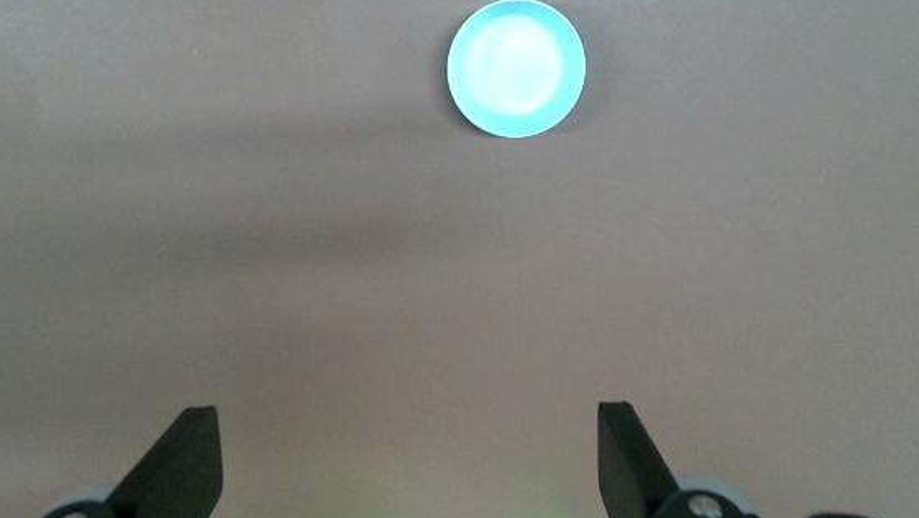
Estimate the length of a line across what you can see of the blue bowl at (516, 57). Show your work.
Real size ≈ 12.1 cm
Edges: (448, 68), (584, 68)
Apparent size = 584 - 448 = 136 px
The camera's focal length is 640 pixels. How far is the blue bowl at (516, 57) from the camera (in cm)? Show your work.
Depth = focal length × real size / apparent size = 640 × 12.1 / 136 = 56.9 cm
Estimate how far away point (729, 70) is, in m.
0.592
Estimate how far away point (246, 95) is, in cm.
60.9
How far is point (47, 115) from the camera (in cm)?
61.9
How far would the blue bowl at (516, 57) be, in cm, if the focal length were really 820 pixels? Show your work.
Depth = focal length × real size / apparent size = 820 × 12.1 / 136 = 73.0 cm
